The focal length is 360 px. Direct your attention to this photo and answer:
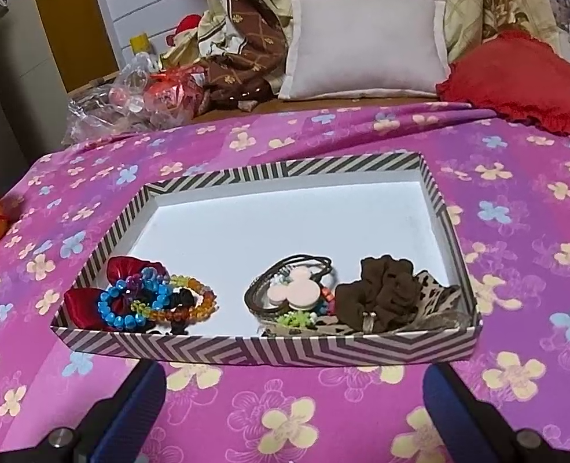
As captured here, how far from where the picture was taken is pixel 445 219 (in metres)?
0.264

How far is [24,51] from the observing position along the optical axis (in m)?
1.180

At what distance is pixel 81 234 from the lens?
406 millimetres

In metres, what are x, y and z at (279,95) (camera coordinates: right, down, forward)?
(-0.014, -0.336, 0.828)

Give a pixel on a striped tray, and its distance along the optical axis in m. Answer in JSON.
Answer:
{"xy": [250, 350], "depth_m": 0.213}

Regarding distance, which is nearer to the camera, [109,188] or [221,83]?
[109,188]

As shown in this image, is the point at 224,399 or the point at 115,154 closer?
the point at 224,399

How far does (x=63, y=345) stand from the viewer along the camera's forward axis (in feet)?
0.912

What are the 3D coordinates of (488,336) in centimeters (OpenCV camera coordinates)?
(14.0, 6.9, 20.7)

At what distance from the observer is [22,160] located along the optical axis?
1.208 meters

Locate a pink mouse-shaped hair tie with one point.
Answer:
(299, 289)

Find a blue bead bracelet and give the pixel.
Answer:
[128,307]

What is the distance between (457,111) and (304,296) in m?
0.428

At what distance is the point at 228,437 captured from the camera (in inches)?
7.46

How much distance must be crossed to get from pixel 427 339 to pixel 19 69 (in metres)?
1.958

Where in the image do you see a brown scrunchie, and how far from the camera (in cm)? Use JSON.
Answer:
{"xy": [383, 291], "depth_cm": 21.0}

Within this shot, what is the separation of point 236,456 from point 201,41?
1.010 m

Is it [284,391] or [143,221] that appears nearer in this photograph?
[284,391]

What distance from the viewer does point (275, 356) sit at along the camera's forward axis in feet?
0.702

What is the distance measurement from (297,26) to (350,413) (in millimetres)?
930

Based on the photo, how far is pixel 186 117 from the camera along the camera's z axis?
799 mm
